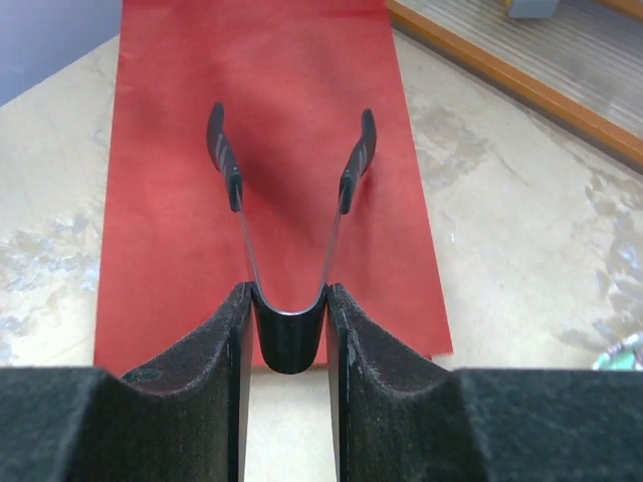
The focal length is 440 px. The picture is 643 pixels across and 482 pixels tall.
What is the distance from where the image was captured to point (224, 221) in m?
0.313

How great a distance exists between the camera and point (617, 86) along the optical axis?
1.443ft

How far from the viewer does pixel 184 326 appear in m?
0.284

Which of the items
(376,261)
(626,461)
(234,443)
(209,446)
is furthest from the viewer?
(376,261)

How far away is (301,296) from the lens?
295 millimetres

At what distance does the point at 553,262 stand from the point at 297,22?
296mm

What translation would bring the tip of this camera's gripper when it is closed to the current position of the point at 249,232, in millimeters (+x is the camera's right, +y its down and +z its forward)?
(-42, -24, 162)

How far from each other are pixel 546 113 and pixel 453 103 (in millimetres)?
85

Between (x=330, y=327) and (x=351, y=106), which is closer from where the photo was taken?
(x=330, y=327)

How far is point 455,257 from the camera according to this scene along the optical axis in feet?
1.170

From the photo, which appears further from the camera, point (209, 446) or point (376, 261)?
point (376, 261)

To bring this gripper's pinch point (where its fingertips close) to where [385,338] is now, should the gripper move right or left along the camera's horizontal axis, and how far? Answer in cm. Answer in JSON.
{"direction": "right", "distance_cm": 2.5}

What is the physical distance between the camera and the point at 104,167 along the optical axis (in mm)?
392

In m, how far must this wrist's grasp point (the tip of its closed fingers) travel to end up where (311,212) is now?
0.173

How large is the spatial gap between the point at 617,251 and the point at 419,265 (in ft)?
0.602

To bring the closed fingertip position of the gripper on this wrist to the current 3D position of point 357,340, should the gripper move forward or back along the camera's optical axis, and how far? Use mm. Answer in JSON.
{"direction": "back", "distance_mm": 55}

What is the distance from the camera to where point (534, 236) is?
36.6 centimetres

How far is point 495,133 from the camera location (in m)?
0.416

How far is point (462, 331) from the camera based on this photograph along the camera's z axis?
0.328 m

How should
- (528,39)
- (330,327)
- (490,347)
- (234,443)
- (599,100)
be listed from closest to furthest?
(234,443) < (330,327) < (490,347) < (599,100) < (528,39)

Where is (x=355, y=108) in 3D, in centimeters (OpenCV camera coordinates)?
(2.6, -10.6, 35.3)

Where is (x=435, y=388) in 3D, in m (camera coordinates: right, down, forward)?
(0.011, 0.014, 0.041)

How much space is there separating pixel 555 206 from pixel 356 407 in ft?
1.211

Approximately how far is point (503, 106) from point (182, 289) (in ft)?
1.134

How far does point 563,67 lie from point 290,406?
421 mm

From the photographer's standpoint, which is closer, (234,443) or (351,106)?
(234,443)

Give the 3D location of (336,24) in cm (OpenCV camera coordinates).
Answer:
(1.2, -19.2, 38.7)
